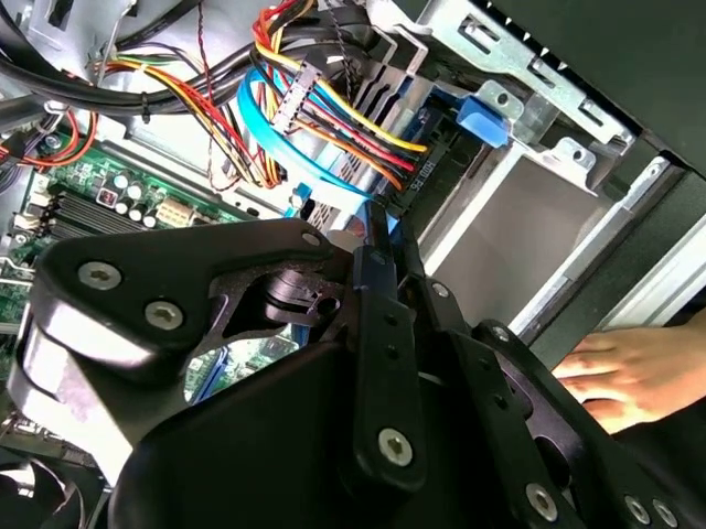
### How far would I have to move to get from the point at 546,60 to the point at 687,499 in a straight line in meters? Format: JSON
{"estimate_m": 0.578}

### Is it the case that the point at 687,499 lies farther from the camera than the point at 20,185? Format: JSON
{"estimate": true}

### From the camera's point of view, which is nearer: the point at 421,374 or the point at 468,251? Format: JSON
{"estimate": "point at 421,374"}

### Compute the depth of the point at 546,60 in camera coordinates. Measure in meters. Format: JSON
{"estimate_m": 0.127}

